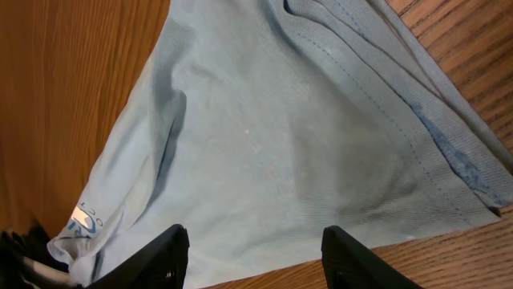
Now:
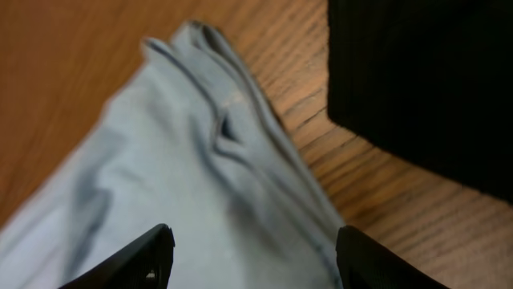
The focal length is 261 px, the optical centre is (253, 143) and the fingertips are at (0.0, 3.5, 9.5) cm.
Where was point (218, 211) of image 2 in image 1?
[293, 85]
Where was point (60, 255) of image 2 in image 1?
[151, 161]
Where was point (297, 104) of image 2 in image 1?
out of view
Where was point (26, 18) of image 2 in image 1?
out of view
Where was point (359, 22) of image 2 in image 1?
out of view
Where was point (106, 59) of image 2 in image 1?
out of view
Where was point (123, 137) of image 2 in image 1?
[190, 30]
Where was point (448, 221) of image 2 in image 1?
out of view
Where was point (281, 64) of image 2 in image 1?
out of view
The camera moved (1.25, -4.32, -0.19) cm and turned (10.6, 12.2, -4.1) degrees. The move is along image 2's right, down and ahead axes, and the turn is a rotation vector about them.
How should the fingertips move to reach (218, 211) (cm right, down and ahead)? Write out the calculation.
Same point in image 1: (293, 85)
Lens distortion: small
Corrected for the turn = (293, 85) rotated by (-10.6, -12.2, 4.1) degrees = (239, 136)
Disparity in y = 136 - 211 = -75 px
Pixels from centre = 136 - 143 = -7 px
Depth = (focal length * move down - pixels from centre * move ahead) / disparity = (261 * (-4.32) - (-7) * (-0.19)) / (-75) = (-1127.52 - 1.33) / (-75) = -1128.85 / (-75) = 15.1 cm
Right of the camera = (x - centre x) * depth / focal length = (218 - 253) * 15.1 / 261 = -2.0 cm
Down from the camera = (y - centre y) * depth / focal length = (211 - 143) * 15.1 / 261 = 3.9 cm
From the fingertips = (right, down, depth) - fingertips = (-2.0, 3.9, 15.1) - (0.0, 3.5, 9.5) = (-2.0, 0.4, 5.6) cm
Between the fingers? no
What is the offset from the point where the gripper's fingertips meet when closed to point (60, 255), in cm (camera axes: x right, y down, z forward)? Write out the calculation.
Same point in image 1: (151, 161)
Lens distortion: small
Corrected for the turn = (151, 161) rotated by (-10.6, -12.2, 4.1) degrees = (72, 205)
Disparity in y = 205 - 255 = -50 px
Pixels from centre = 205 - 143 = 62 px
Depth = (focal length * move down - pixels from centre * move ahead) / disparity = (261 * (-4.32) - 62 * (-0.19)) / (-50) = (-1127.52 - (-11.78)) / (-50) = -1115.74 / (-50) = 22.3 cm
Right of the camera ~ -16.7 cm
Down from the camera ~ 9.8 cm
From the fingertips = (right, down, depth) - fingertips = (-16.7, 9.8, 22.3) - (0.0, 3.5, 9.5) = (-16.7, 6.3, 12.8) cm
Between the fingers? no
